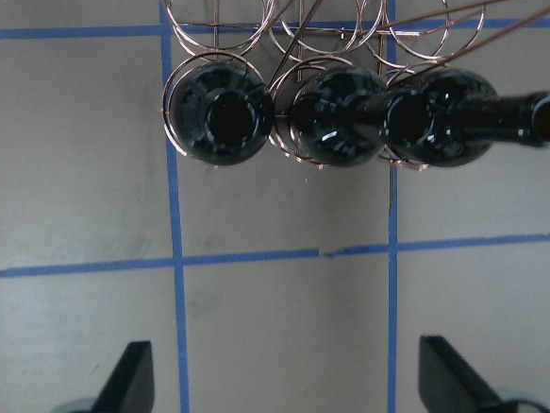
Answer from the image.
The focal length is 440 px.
* **side shift to align with the bottle at column 232, row 103:** Left: 2.3 centimeters
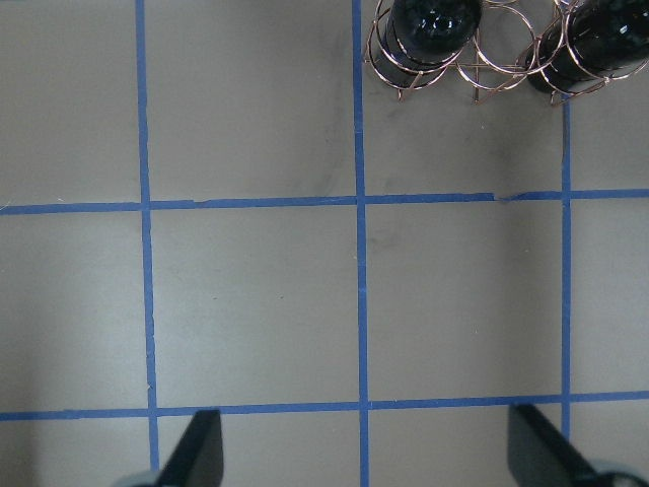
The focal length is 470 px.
* **side shift to align with the bottle at column 606, row 29:** Right: 21.5 centimeters
